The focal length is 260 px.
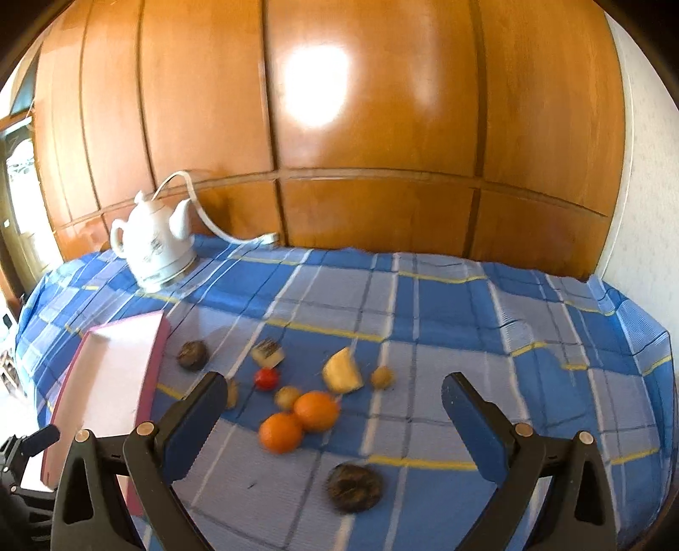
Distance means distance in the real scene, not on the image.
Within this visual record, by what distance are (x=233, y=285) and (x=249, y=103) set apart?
0.358 metres

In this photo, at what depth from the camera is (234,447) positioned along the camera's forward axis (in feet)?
0.693

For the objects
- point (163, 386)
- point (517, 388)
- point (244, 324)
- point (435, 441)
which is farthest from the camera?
point (244, 324)

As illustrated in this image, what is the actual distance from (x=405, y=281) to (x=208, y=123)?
1.682ft

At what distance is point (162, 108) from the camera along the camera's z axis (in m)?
0.396

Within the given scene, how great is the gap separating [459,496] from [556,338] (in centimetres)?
28.6

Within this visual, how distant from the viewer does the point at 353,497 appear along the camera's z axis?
0.508 feet

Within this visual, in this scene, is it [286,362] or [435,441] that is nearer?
[435,441]

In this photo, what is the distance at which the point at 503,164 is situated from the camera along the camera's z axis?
13.89 inches

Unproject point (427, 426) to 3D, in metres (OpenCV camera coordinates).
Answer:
(0.093, 0.130, 0.224)

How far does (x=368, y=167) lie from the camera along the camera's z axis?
16.82 inches

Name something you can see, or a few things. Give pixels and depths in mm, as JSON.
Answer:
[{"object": "blue checked cloth", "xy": [488, 322], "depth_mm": 329}]

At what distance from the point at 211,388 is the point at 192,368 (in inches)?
9.31

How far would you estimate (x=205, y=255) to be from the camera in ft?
1.782

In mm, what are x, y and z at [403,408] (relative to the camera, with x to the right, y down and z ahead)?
(72, 117, 245)

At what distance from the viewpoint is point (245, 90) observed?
0.365 m

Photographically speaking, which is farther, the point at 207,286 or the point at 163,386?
the point at 207,286

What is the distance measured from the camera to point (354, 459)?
0.204 m
